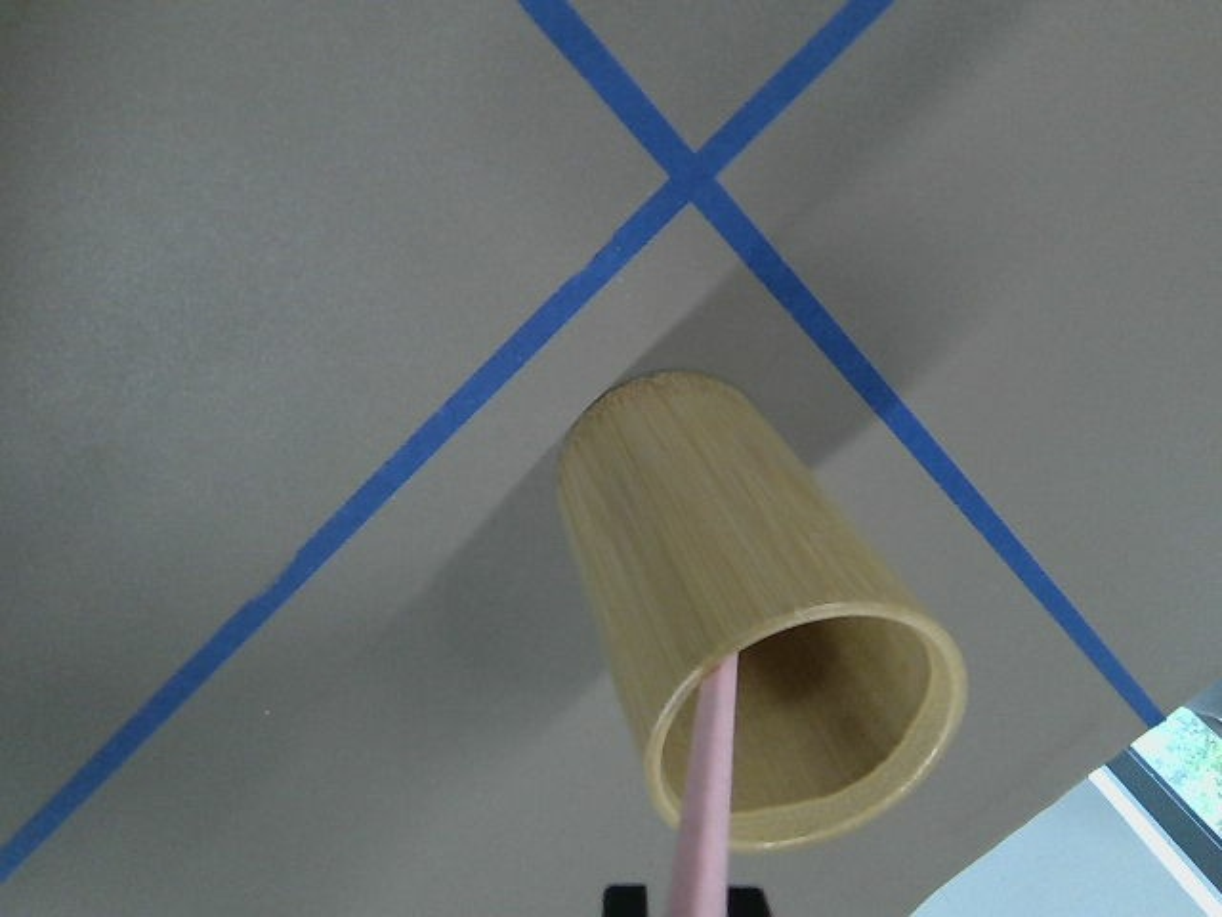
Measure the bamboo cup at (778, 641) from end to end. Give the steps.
Real size ≈ 14.4 cm
Edges: (691, 373), (840, 831)
Size in pixels = √((840 − 691)² + (831 − 373)²) = 482 px
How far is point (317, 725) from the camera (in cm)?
33.2
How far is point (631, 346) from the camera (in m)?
0.29
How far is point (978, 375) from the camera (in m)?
0.33
